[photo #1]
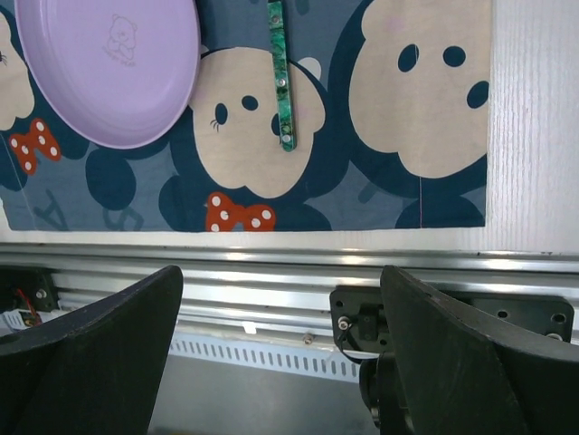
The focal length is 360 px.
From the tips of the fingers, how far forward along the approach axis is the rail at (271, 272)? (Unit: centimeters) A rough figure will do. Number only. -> 12
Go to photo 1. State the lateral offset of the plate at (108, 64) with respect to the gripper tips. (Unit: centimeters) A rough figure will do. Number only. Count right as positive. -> -17
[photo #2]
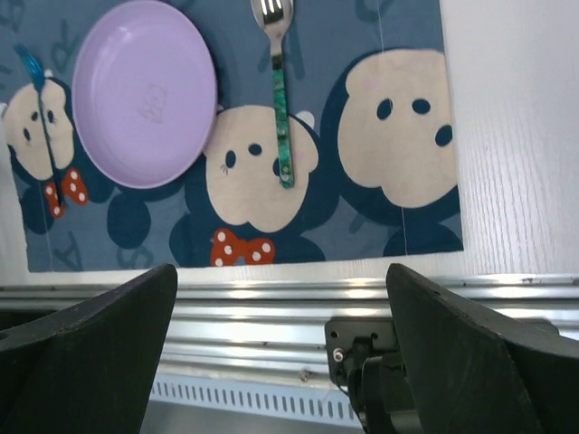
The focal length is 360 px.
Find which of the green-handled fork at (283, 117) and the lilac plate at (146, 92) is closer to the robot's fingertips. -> green-handled fork
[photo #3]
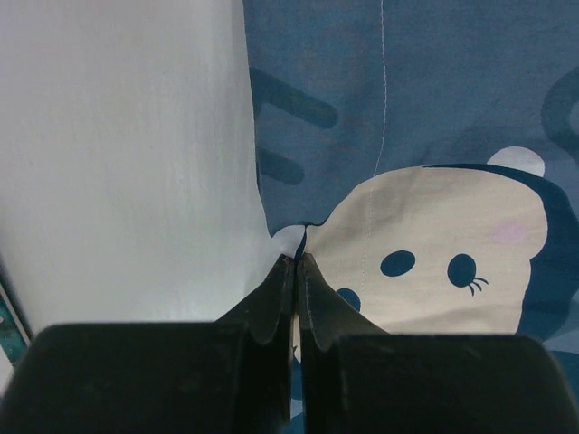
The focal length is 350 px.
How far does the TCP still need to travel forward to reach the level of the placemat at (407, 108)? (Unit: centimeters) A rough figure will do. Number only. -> 3
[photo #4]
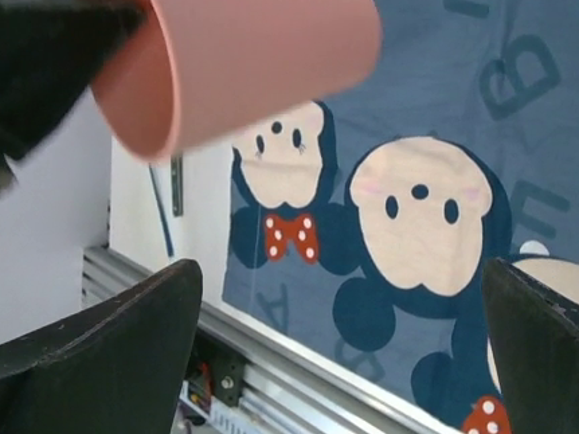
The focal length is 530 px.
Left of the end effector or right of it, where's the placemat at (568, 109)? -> right
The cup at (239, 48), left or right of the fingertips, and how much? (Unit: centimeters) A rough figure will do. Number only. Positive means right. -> -4
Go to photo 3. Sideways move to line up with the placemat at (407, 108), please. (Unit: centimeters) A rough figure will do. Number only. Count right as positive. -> 4
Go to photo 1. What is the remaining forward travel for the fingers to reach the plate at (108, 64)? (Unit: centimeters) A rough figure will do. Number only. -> 26
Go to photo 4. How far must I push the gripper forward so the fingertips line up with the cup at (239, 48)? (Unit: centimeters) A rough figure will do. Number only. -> 10
